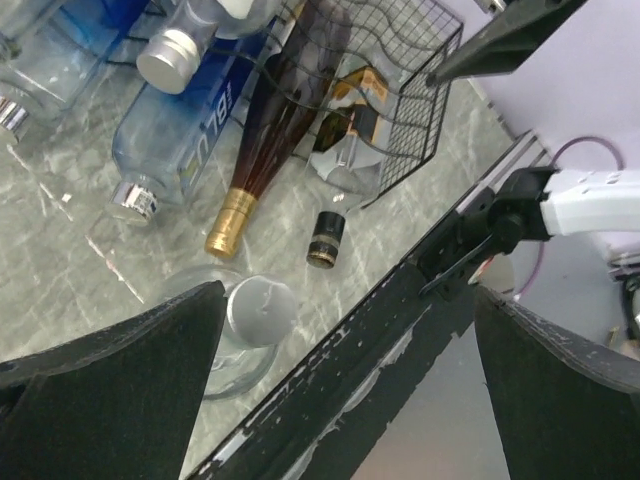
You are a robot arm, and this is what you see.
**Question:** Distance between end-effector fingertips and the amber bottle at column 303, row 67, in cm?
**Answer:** 37.3 centimeters from the fingertips.

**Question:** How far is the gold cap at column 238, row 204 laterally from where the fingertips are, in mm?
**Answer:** Roughly 115 millimeters to the left for the gold cap at column 238, row 204.

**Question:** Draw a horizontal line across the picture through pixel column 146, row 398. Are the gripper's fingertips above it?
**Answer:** Yes.

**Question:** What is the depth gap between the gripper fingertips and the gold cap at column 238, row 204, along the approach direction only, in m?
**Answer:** 0.201 meters forward.

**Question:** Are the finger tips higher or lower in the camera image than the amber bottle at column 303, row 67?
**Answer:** In the camera image, the finger tips appear lower than the amber bottle at column 303, row 67.

